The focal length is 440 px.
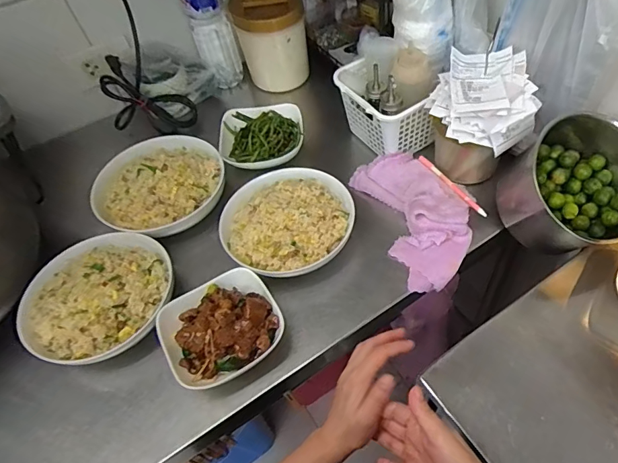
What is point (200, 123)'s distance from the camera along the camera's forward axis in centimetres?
95.7

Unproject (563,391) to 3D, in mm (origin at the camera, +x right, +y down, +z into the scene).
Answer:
(320, 201, 504)

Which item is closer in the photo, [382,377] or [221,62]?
[382,377]

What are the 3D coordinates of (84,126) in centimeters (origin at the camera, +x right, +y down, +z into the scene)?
(-43.3, -20.4, 94.4)

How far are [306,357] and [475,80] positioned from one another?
468 mm

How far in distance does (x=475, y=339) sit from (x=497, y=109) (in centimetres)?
31.9

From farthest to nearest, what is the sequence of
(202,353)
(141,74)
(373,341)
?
(141,74)
(202,353)
(373,341)

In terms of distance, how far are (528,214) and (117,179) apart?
65.3 centimetres

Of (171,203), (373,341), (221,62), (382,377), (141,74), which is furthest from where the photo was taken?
(221,62)

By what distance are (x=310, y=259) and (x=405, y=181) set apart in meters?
0.21

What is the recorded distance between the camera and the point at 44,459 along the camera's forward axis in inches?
22.18

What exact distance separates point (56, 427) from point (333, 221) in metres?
0.44

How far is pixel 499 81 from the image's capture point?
0.61 m

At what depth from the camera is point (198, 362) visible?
579 millimetres

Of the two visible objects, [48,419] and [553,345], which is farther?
[48,419]

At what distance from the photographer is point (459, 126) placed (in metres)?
0.63

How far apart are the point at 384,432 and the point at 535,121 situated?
497 mm

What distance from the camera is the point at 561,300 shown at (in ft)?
1.87

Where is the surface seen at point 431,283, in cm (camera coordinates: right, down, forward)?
(18.2, 7.8, 62.7)

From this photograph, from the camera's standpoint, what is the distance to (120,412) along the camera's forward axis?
58.5 centimetres

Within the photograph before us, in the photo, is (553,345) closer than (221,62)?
Yes

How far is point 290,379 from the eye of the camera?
0.58 metres

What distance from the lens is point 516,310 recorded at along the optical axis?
0.57 m
